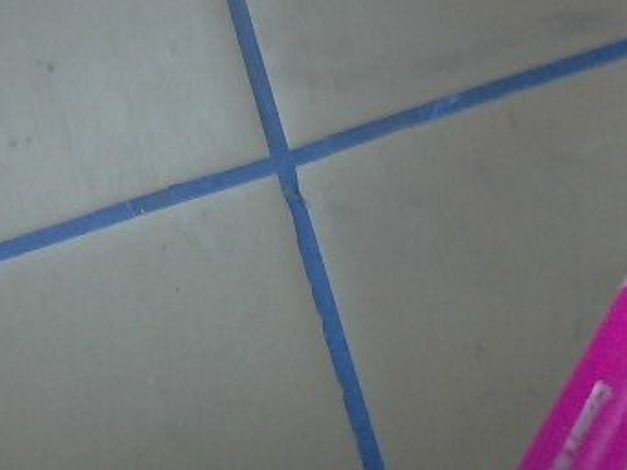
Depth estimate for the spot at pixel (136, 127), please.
47.1 centimeters
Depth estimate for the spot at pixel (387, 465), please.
40.6 centimeters
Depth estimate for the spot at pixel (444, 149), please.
43.9 centimeters
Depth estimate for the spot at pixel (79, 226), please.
46.2 centimeters
